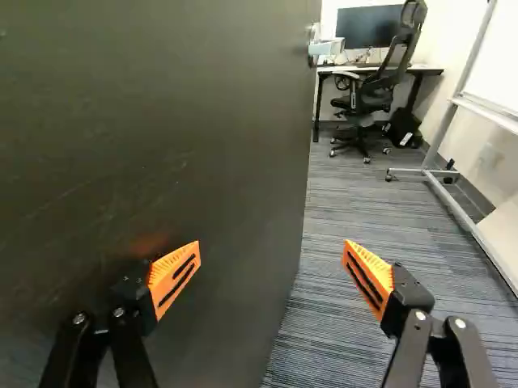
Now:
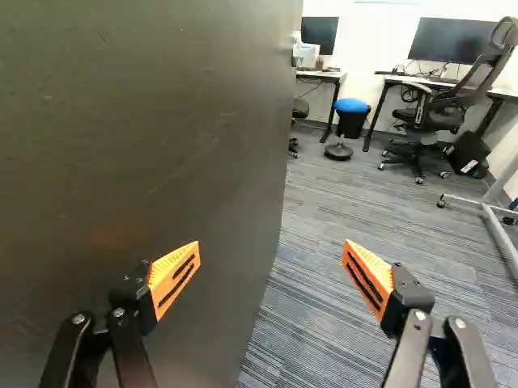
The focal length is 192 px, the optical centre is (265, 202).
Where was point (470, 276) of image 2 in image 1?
[426, 238]
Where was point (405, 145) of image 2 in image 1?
[349, 130]
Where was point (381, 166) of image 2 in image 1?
[332, 153]
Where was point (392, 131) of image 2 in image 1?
[333, 119]
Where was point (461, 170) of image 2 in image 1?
[400, 143]
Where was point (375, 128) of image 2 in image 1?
[320, 119]
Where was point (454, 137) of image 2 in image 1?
[388, 115]
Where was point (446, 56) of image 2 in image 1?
[366, 43]
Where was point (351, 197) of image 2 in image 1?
[310, 188]
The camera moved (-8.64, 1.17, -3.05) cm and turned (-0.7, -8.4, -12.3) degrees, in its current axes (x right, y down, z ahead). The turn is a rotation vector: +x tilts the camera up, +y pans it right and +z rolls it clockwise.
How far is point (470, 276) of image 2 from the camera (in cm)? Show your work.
Match in image 1: (426, 238)
Lens distortion: too large to triangulate
Estimated depth ≈ 110.2 cm
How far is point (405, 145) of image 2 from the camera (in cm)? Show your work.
Match in image 1: (349, 130)
Lens distortion: small
Without the rotation = (349, 130) rotated by (0.7, 8.4, 12.3) degrees = (401, 145)
Parallax in x = 401 − 405 = -4 px, too small to triangulate
Estimated depth ≈ 239.0 cm
